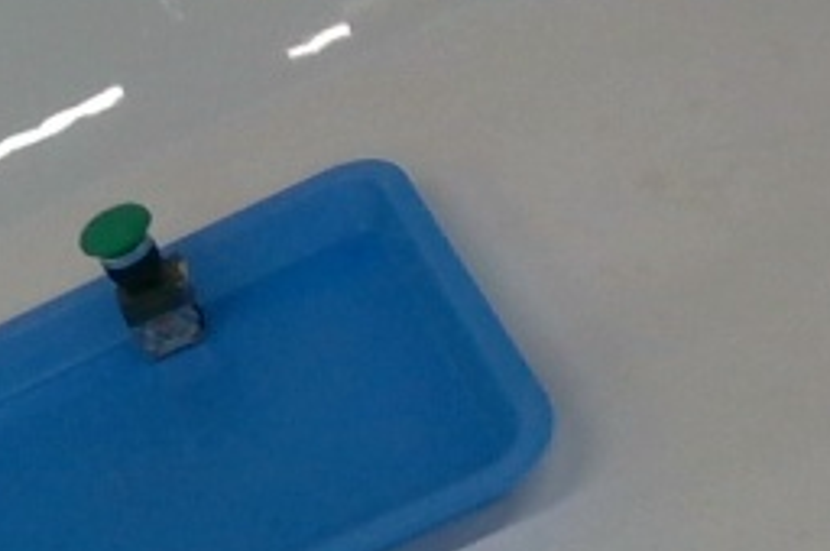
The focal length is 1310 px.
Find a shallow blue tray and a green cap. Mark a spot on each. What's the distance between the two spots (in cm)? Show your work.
Shallow blue tray: at (43, 484), depth ≈ 62.5 cm
Green cap: at (121, 225), depth ≈ 62.7 cm
Offset in the image plane ≈ 13.0 cm
Depth offset = 62.7 − 62.5 = 0.2 cm
Straight-line distance = √(offset in the image plane² + depth offset²) = √(13.0² + 0.2²) = 13.0 cm
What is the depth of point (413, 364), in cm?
59.2
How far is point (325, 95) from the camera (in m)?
0.819
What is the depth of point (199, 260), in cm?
68.1
